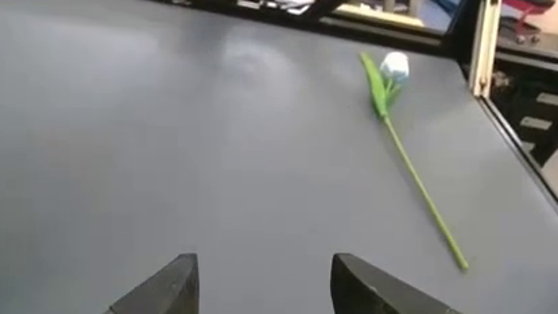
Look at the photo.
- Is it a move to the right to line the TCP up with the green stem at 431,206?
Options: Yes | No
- Yes
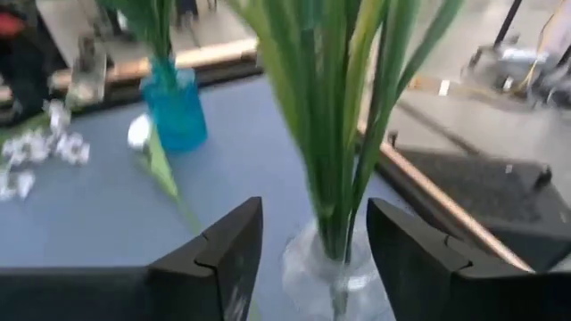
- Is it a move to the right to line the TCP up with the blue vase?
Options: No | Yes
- No
